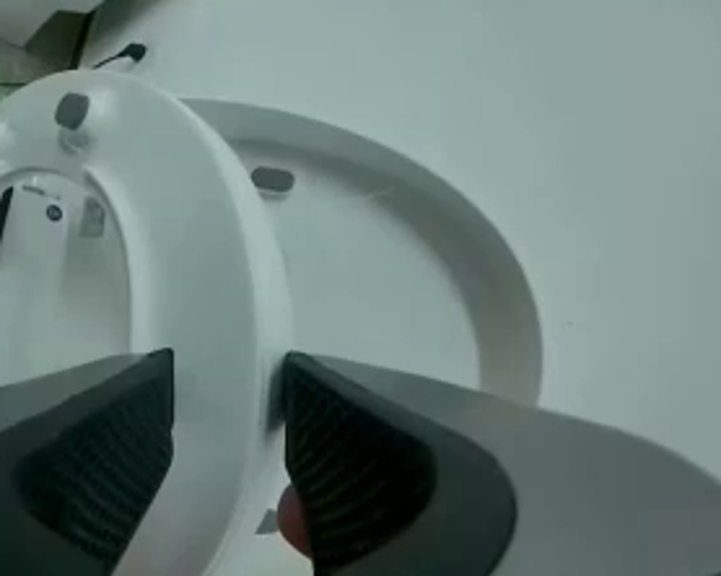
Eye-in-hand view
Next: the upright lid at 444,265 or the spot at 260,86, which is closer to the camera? upright lid at 444,265
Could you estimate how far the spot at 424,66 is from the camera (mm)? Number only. 344
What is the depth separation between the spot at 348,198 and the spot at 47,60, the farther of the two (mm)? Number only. 427
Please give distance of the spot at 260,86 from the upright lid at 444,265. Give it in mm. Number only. 331
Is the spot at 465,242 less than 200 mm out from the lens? no
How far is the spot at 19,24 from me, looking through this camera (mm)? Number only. 550
